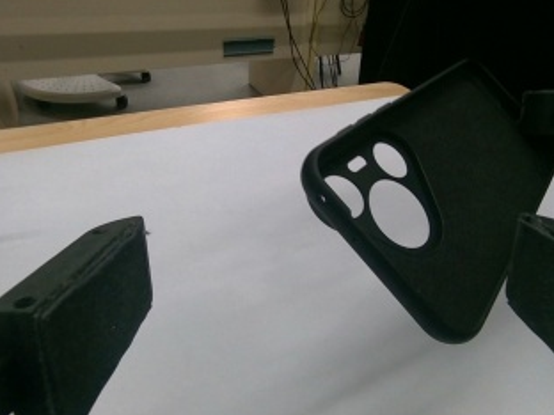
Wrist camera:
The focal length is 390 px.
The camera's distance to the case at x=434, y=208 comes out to 15.4 cm.
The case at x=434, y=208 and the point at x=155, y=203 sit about 23.4 cm from each other.
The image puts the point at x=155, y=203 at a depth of 32.1 cm.
